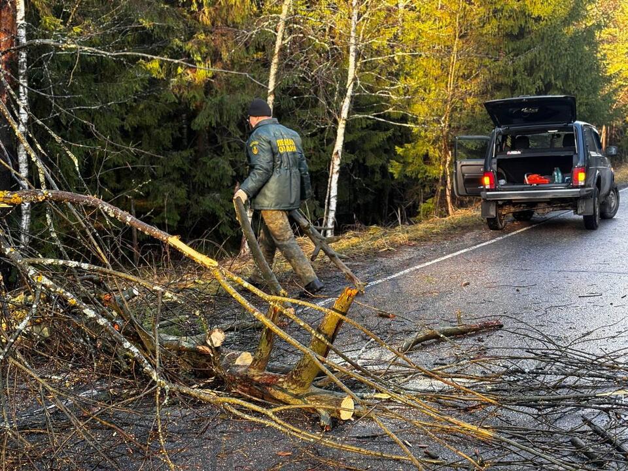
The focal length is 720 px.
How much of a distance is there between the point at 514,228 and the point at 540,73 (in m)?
12.8

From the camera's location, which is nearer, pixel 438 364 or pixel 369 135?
pixel 438 364

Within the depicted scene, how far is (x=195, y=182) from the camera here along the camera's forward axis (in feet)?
64.6

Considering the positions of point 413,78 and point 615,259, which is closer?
point 615,259

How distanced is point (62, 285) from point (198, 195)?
49.5 feet

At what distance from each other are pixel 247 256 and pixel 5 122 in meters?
4.20

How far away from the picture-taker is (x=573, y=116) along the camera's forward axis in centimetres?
1316

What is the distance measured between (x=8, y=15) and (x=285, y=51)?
828 centimetres

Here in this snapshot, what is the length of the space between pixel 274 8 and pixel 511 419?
14934 mm

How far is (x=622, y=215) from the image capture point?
15.2m

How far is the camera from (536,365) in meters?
5.35

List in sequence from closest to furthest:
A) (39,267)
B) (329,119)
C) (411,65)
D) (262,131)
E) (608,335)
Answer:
(39,267) < (608,335) < (262,131) < (329,119) < (411,65)

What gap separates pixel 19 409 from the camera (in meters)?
4.78

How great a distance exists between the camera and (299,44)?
17672 millimetres

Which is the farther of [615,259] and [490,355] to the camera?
[615,259]

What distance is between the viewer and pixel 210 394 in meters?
3.64

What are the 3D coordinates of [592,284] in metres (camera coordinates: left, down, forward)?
(-3.18, 0.56, 8.27)

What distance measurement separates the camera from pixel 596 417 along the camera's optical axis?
4.34m

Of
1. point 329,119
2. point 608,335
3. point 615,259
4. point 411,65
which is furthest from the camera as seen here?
point 411,65

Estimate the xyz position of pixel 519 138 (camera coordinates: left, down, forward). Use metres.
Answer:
(-3.92, -1.85, 13.79)

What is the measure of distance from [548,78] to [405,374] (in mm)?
22359

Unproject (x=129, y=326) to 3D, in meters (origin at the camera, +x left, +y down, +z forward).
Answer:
(1.17, 0.57, 4.59)

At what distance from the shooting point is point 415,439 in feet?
13.4
